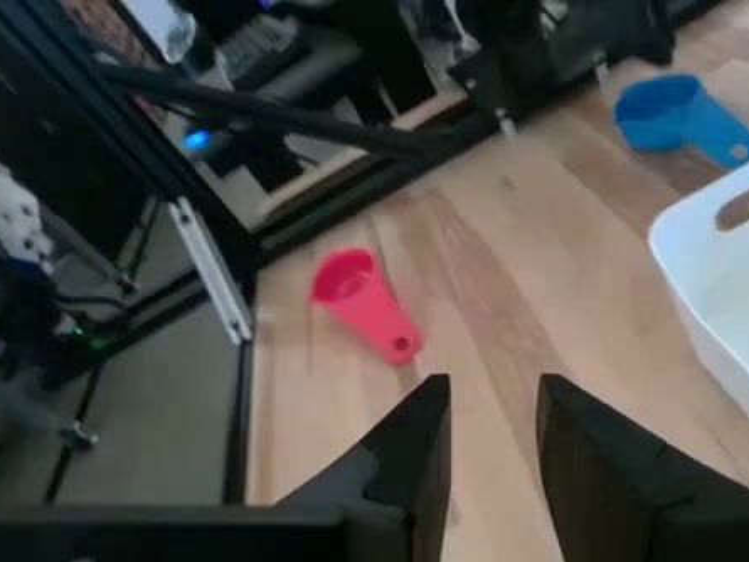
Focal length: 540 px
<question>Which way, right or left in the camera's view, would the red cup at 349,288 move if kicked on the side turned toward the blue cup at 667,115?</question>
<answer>Left</answer>
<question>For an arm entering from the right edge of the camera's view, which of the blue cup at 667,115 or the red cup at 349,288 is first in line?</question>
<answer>The blue cup</answer>
